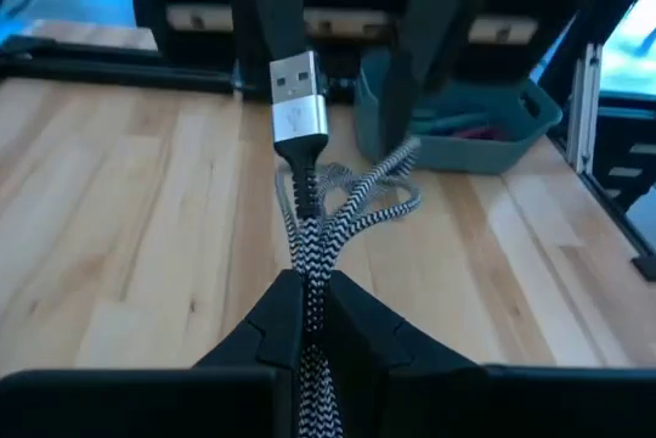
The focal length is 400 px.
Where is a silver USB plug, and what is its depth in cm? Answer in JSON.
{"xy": [300, 121], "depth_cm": 11.1}
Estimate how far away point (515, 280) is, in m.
0.349
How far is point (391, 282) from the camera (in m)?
0.337
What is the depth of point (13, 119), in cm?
45.7
